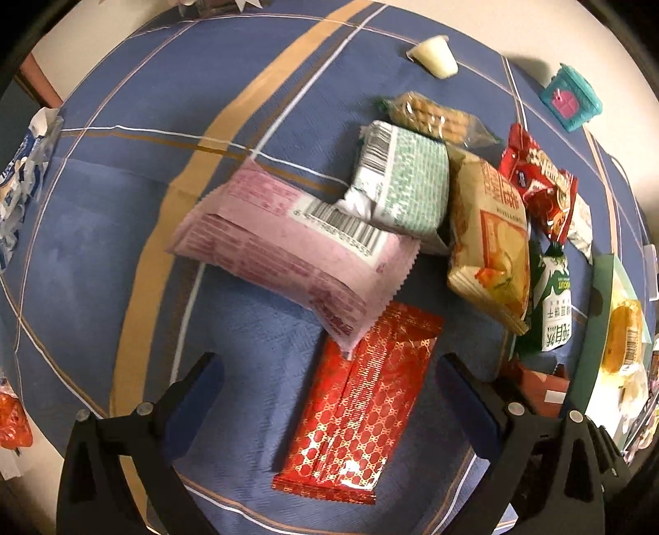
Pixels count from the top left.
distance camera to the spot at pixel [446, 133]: 5in
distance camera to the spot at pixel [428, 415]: 5in
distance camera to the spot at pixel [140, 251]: 5in
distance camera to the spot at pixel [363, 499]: 4in
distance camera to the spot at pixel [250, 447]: 4in
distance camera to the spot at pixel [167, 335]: 5in
